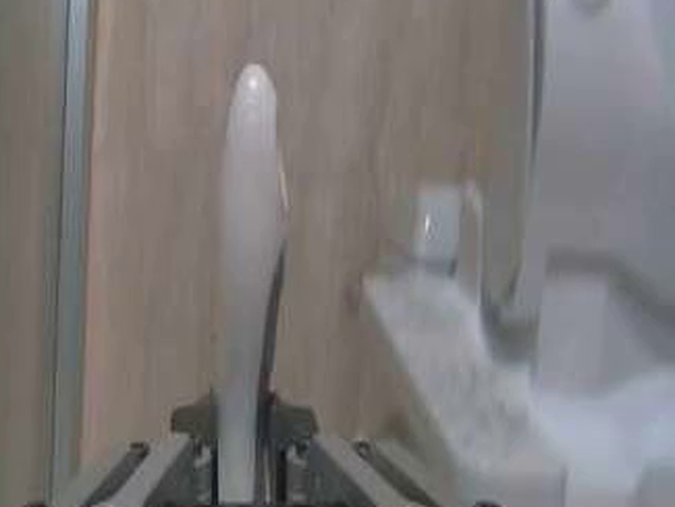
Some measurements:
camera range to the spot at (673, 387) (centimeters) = 62.1
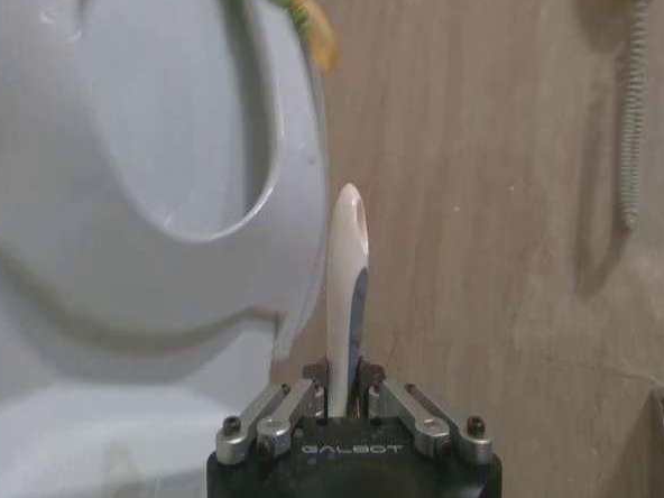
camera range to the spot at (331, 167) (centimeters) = 90.8
